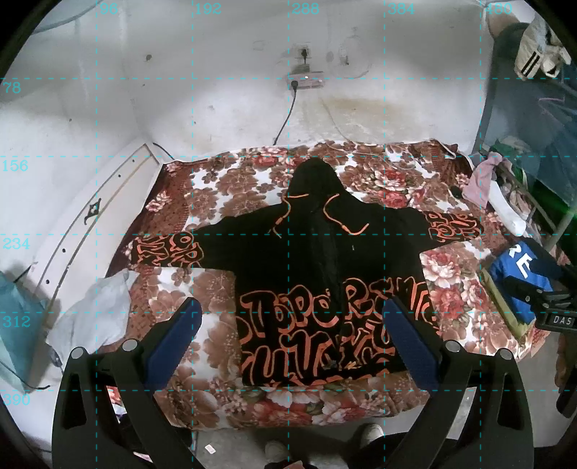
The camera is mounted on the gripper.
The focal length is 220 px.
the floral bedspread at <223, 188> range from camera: 1022 mm
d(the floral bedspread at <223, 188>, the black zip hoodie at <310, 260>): 592 mm
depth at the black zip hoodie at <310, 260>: 713 mm
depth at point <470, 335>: 481 mm
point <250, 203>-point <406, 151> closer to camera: point <250, 203>
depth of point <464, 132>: 1025 mm
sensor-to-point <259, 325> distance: 551 mm
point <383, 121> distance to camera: 1060 mm
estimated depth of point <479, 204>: 894 mm
